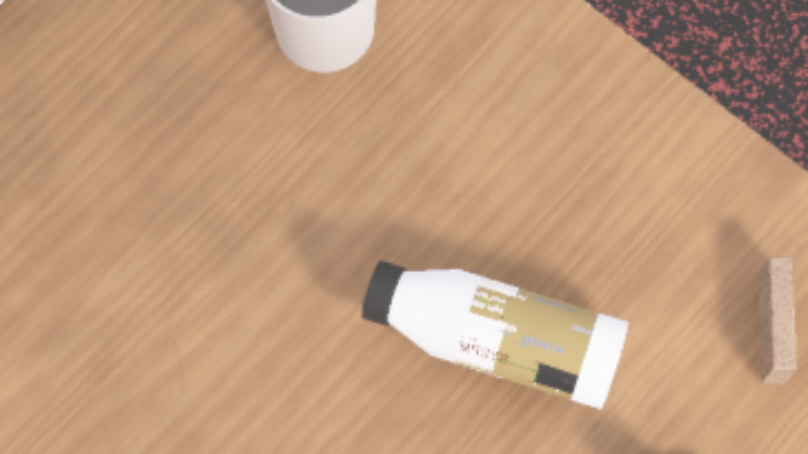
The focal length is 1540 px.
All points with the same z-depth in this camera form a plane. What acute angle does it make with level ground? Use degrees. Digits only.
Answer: 21
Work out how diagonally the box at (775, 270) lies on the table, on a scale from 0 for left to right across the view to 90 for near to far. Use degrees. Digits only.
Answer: 88
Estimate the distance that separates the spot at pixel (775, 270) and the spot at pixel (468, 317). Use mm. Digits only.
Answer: 154
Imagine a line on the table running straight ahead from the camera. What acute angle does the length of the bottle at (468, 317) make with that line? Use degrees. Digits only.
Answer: 71
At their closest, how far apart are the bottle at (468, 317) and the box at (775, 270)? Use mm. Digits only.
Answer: 69
